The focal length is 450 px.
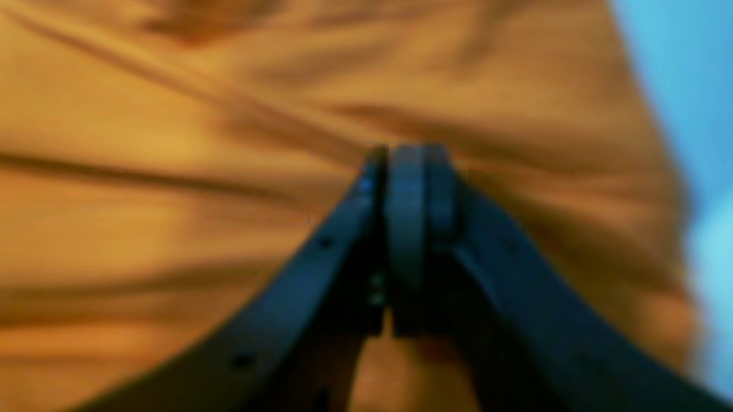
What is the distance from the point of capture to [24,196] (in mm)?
142

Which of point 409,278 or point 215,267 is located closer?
point 409,278

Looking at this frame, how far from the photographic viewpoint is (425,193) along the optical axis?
0.300ft

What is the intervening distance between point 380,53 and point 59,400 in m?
0.14

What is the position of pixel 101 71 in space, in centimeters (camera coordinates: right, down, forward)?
(-7.8, -4.0, 14.3)

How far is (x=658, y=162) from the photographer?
130 millimetres

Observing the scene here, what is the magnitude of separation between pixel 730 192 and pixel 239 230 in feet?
0.50

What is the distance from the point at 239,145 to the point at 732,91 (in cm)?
15.4

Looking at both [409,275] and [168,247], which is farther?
[168,247]

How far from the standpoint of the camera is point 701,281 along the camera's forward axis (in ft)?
0.42

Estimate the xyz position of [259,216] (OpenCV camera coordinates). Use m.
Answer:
(-0.031, 0.003, 0.138)

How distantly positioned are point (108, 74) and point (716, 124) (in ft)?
0.61

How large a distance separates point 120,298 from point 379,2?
0.379 feet

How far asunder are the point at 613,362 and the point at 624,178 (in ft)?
0.31

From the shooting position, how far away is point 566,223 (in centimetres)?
12.9

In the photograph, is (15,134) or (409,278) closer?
(409,278)

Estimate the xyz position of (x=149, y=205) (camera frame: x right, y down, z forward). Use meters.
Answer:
(-0.062, 0.000, 0.139)

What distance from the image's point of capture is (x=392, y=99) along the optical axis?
0.14 meters

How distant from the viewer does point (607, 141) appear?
13.1 cm

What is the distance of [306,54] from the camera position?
0.14 m

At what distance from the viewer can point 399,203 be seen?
0.293 ft
